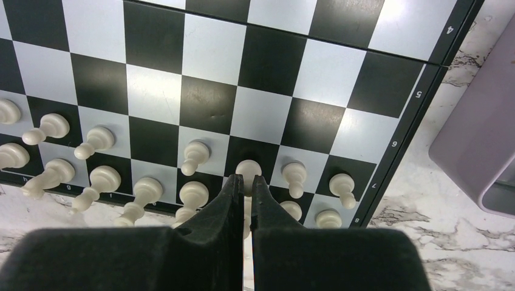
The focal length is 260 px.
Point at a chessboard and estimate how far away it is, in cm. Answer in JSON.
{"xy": [283, 81], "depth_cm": 14.5}
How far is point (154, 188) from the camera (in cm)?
17.8
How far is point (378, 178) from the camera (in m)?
0.172
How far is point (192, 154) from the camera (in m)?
0.165
